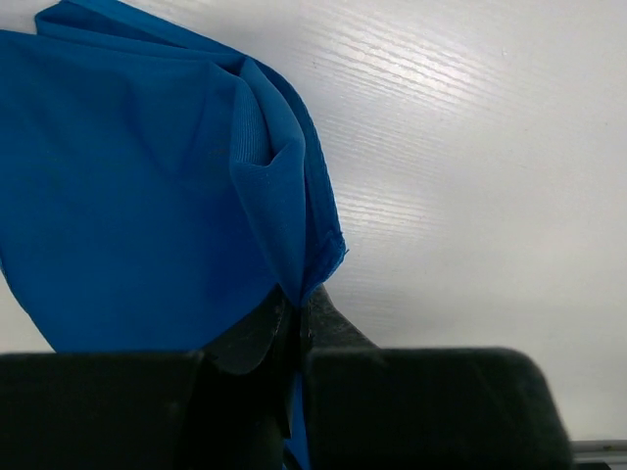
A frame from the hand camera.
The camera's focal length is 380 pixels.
nearer of the surface at x=394, y=364 and the surface at x=122, y=50: The surface at x=394, y=364
true distance the surface at x=394, y=364 to the surface at x=226, y=23: 21.3 centimeters
distance between the surface at x=122, y=50 and the surface at x=235, y=41: 5.6 centimeters
3D distance between the surface at x=589, y=218 and the surface at x=24, y=22: 40.3 centimeters
further back: the surface at x=589, y=218 or the surface at x=235, y=41: The surface at x=589, y=218
lens-to-surface at x=24, y=22 distance: 18.0 centimeters
depth reading for the surface at x=39, y=327: 23.7 centimeters
